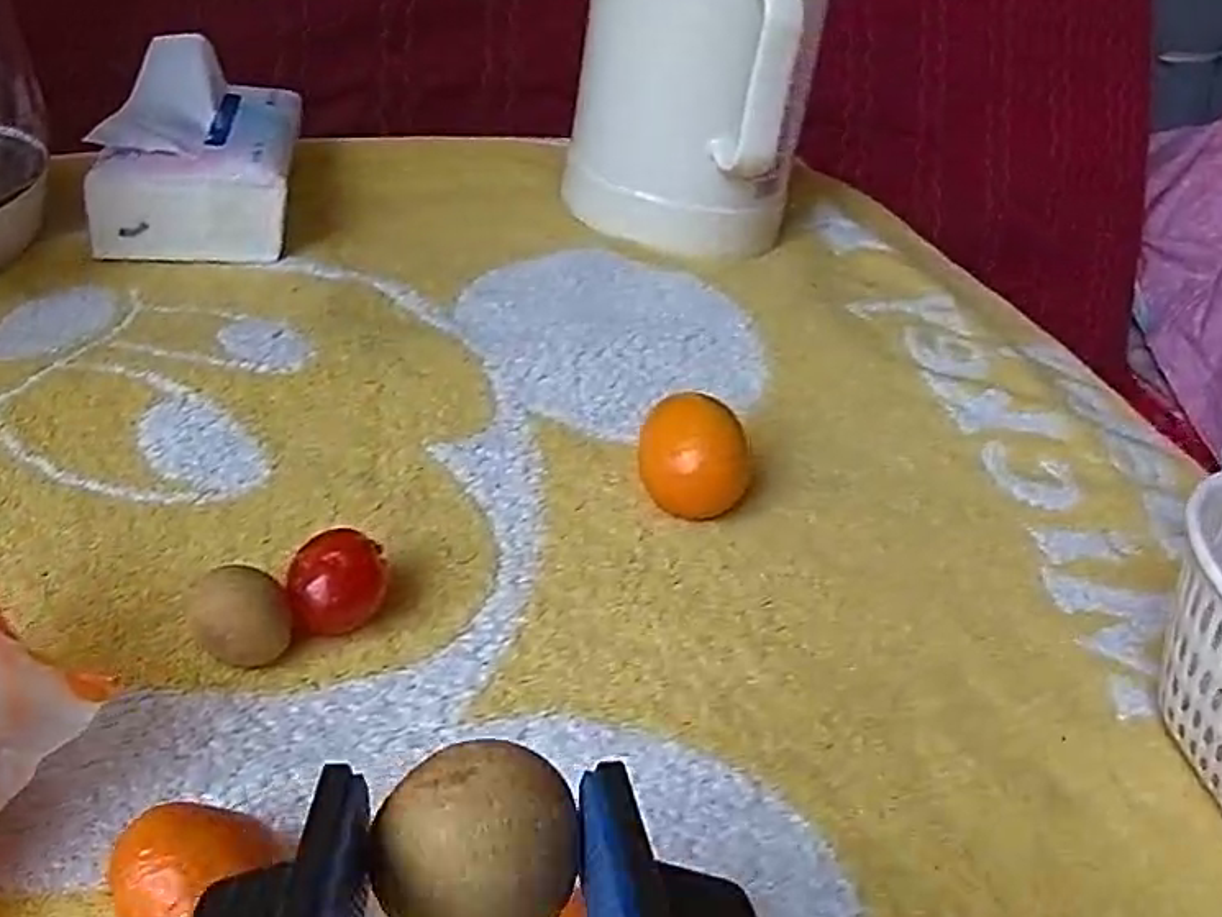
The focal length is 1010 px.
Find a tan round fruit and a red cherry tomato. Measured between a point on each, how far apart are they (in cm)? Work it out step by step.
Tan round fruit: pixel (478, 842), depth ≈ 11.3 cm
Red cherry tomato: pixel (340, 574), depth ≈ 27.2 cm
Difference in the image plane ≈ 4.4 cm
Depth difference = 27.2 - 11.3 = 15.9 cm
Total distance = √(difference in the image plane² + depth difference²) = √(4.4² + 15.9²) = 16.5 cm
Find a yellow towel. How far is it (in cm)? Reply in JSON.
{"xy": [870, 694], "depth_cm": 28.1}
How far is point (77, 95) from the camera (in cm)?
87.5
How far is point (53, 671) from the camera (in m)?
0.201
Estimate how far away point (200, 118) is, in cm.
46.2
